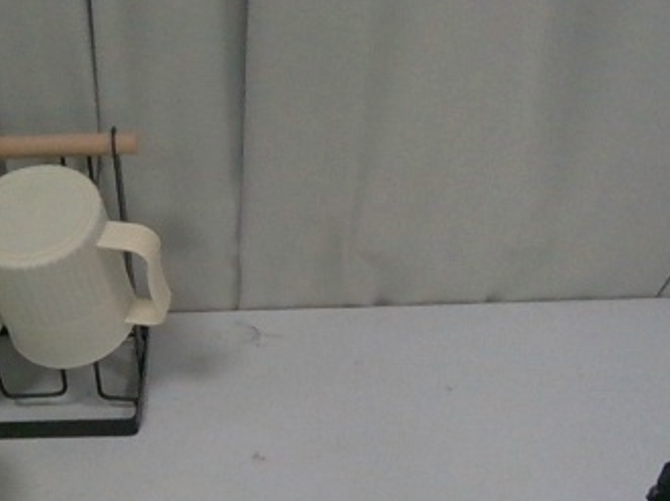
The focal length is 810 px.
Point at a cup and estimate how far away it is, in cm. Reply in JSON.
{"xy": [45, 244], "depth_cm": 42.2}
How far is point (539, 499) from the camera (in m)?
0.464
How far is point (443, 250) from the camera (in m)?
0.616
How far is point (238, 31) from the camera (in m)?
0.507
